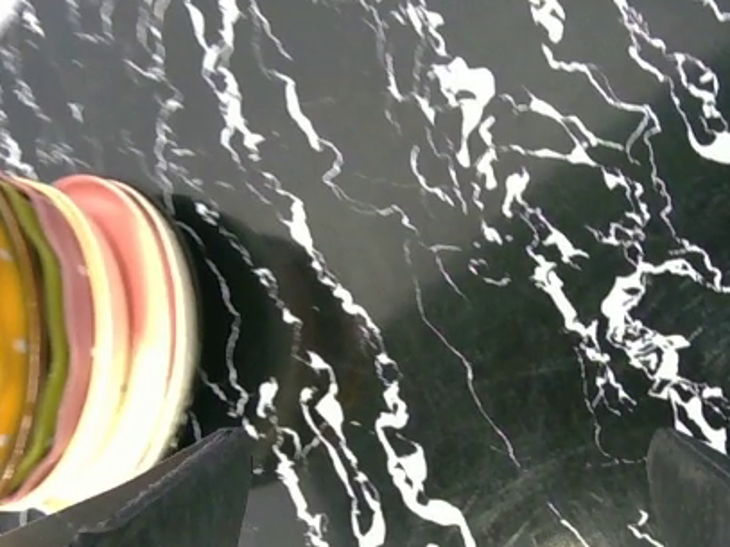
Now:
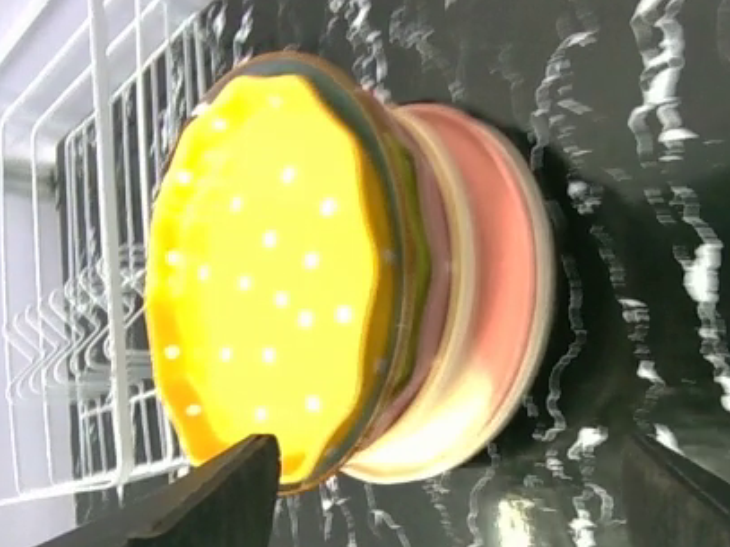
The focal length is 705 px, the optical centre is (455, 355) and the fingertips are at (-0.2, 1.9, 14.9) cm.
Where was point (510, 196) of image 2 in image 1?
[135, 216]
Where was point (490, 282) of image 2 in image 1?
[133, 284]
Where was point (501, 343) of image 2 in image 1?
[156, 329]
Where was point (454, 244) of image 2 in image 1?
[86, 252]
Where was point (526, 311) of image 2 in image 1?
[168, 296]
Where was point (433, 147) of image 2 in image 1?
[55, 192]
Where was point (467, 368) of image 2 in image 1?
[135, 358]
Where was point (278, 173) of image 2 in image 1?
out of view
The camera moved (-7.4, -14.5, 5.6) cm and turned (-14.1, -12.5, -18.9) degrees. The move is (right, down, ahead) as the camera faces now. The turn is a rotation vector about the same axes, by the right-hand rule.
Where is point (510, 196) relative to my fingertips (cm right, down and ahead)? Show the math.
In image 1: (135, 216)
Lens distortion: small
With the camera's turn undone = (135, 216) rotated by (14.1, 12.5, 18.9) degrees = (374, -37)
Disparity in y = -37 − 196 = -233 px
Pixels from centre = -37 − 355 = -392 px
Depth = (focal length × move down − pixels from centre × move ahead) / disparity = (705 × (-14.5) − (-392) × 5.6) / (-233) = (-10222.5 − (-2195.2)) / (-233) = -8027.3 / (-233) = 34.5 cm
Right of the camera = (x − centre x) × depth / focal length = (510 − 455) × 34.5 / 705 = 2.7 cm
Down from the camera = (y − centre y) × depth / focal length = (196 − 355) × 34.5 / 705 = -7.8 cm
Offset = (right, down, depth) − fingertips = (2.7, -7.8, 34.5) − (-0.2, 1.9, 14.9) = (2.9, -9.7, 19.6) cm
Between the fingers? no
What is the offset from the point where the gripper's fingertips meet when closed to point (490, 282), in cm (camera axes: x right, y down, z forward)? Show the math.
In image 1: (133, 284)
Lens distortion: small
With the camera's turn undone = (133, 284) rotated by (14.1, 12.5, 18.9) degrees = (355, 36)
Disparity in y = 36 − 282 = -246 px
Pixels from centre = 36 − 355 = -319 px
Depth = (focal length × move down − pixels from centre × move ahead) / disparity = (705 × (-14.5) − (-319) × 5.6) / (-246) = (-10222.5 − (-1786.4)) / (-246) = -8436.1 / (-246) = 34.3 cm
Right of the camera = (x − centre x) × depth / focal length = (490 − 455) × 34.3 / 705 = 1.7 cm
Down from the camera = (y − centre y) × depth / focal length = (282 − 355) × 34.3 / 705 = -3.6 cm
Offset = (right, down, depth) − fingertips = (1.7, -3.6, 34.3) − (-0.2, 1.9, 14.9) = (1.9, -5.5, 19.4) cm
Between the fingers? no
